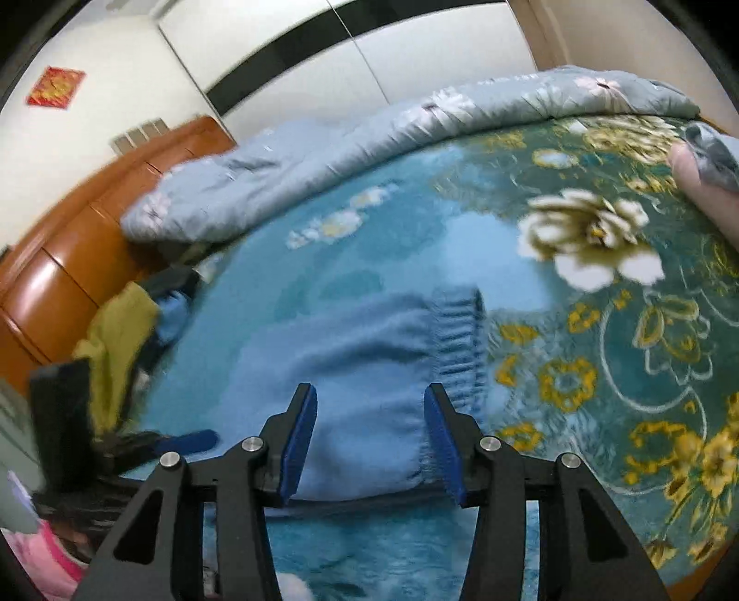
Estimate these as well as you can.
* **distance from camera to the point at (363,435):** 5.3 inches
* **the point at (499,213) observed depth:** 10.7 inches
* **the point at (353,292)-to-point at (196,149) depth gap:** 32.9 inches
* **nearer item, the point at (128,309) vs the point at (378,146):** the point at (128,309)
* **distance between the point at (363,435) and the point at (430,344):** 2.3 inches
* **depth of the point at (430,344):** 5.8 inches
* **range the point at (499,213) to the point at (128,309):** 25.5 inches
